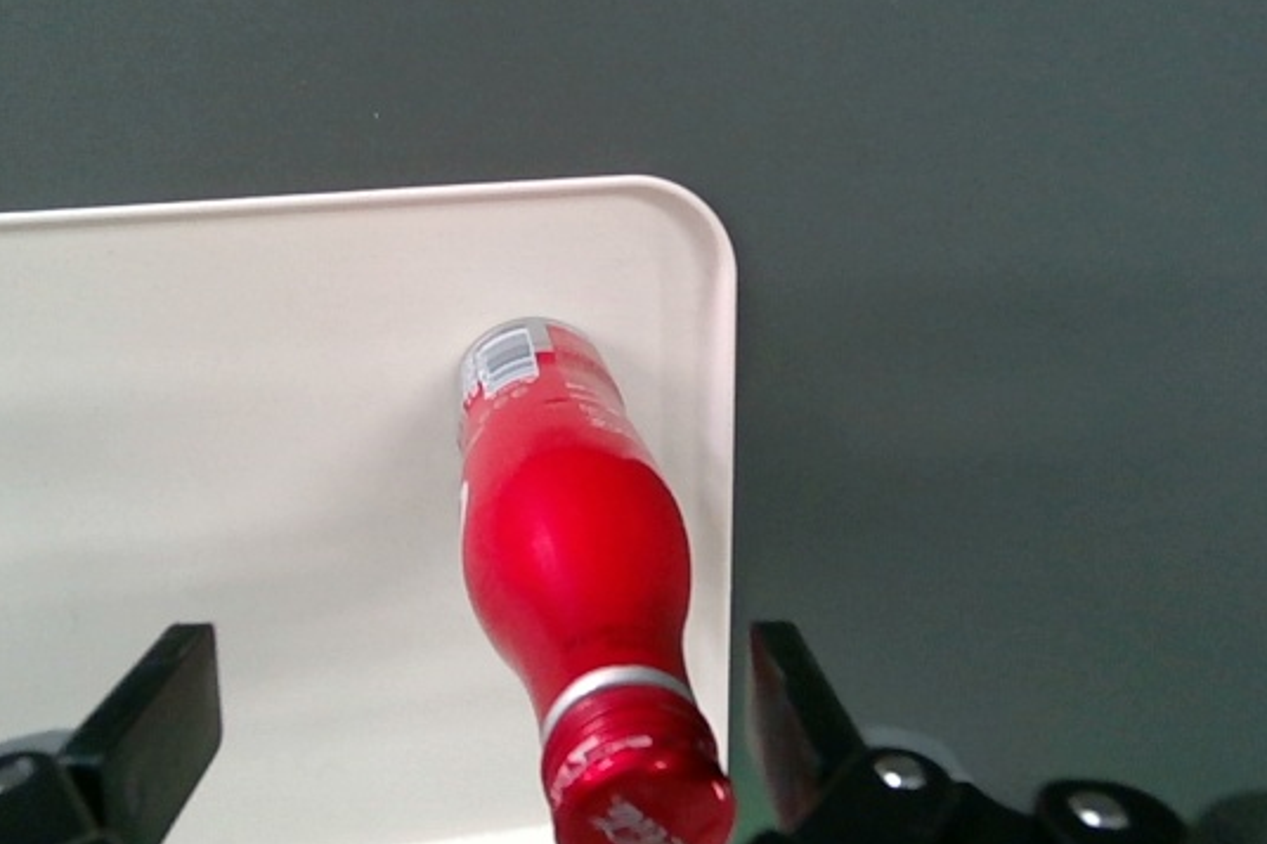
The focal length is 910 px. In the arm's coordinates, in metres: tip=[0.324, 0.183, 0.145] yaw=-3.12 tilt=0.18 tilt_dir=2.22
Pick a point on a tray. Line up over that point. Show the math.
Tray: pixel (119, 471)
Going straight down, the gripper lands at: (464, 527)
Offset right in the picture ≈ -0.110 m
Offset up in the picture ≈ -0.029 m (as if seen from straight overhead; perspective puts the point's pixel above the landing spot)
Picture right, in the arm's axes = (cos(yaw), sin(yaw)) = (cos(-3.12), sin(-3.12)) = (-1.000, -0.022)
Picture up, in the arm's axes = (-sin(yaw), cos(yaw)) = (0.022, -1.000)
Move = offset right · picture right + offset up · picture up = -0.110 · (-1.000, -0.022) + (-0.029) · (0.022, -1.000) = (0.109, 0.031) m
New position = tip + move = (0.324, 0.183) + (0.109, 0.031) = (0.433, 0.214) m
Distance to move = √(0.109² + 0.031²) = 0.113 m
Lined up before the move (within 0.02 m)? 0.113 ≥ 0.02, so no
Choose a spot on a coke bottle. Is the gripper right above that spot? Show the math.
Coke bottle: pixel (577, 578)
Going straight down, the gripper lands at: (464, 527)
Offset right in the picture ≈ 0.019 m
Offset up in the picture ≈ 0.003 m
Picture right, in the arm's axes = (cos(yaw), sin(yaw)) = (cos(-3.12), sin(-3.12)) = (-1.000, -0.022)
Picture up, in the arm's axes = (-sin(yaw), cos(yaw)) = (0.022, -1.000)
Move = offset right · picture right + offset up · picture up = 0.019 · (-1.000, -0.022) + 0.003 · (0.022, -1.000) = (-0.019, -0.003) m
New position = tip + move = (0.324, 0.183) + (-0.019, -0.003) = (0.305, 0.180) m
Distance to move = √((-0.019)² + (-0.003)²) = 0.019 m
Lined up (within 0.02 m)? 0.019 < 0.02, so yes
